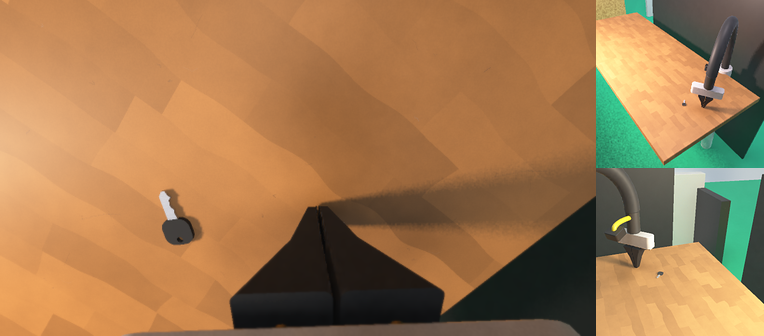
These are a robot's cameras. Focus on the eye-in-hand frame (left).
If I'm looking through this camera, how far away is the key at (175, 223)? No need to be exact. The distance from the camera to the key at (175, 223) is 17 cm.
How far away from the viewer does pixel (398, 176) sit? No need to be exact. The distance between the lens and pixel (398, 176) is 16 cm.
If you measured from the camera, would pixel (195, 139) or pixel (48, 232) be closer? Of pixel (195, 139) and pixel (48, 232), nearest the camera position is pixel (195, 139).
Depth of pixel (56, 132) from the viewer? No need to be exact. From where the picture was taken, pixel (56, 132) is about 16 cm away.
Give me the depth of pixel (74, 251). No need to be exact. The distance from the camera to pixel (74, 251) is 18 cm.
Which is the far one, pixel (163, 322) or pixel (292, 45)? Between pixel (163, 322) and pixel (292, 45), the object deeper in the scene is pixel (163, 322).
